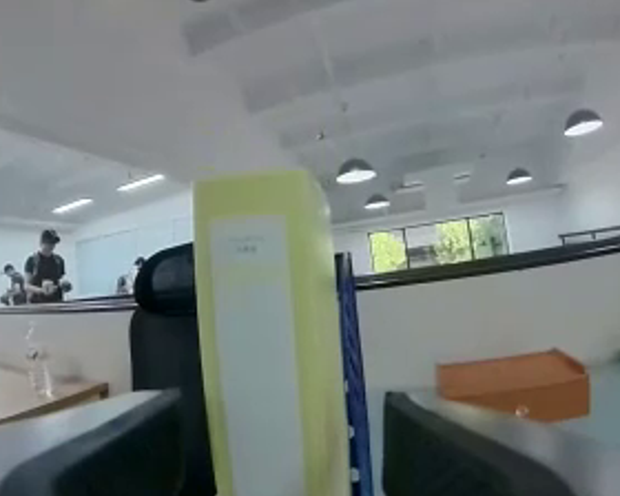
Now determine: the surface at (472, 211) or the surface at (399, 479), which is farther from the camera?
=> the surface at (472, 211)
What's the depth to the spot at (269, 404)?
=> 102 mm
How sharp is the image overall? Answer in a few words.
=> Soft and slightly blurry
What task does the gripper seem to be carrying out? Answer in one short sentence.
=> The gripper seems to be picking up or moving a tall yellow object.
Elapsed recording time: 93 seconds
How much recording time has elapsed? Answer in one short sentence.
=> The elapsed recording time is 93 seconds.
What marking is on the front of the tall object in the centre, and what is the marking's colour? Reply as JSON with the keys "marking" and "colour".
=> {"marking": "rectangular label", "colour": "white"}
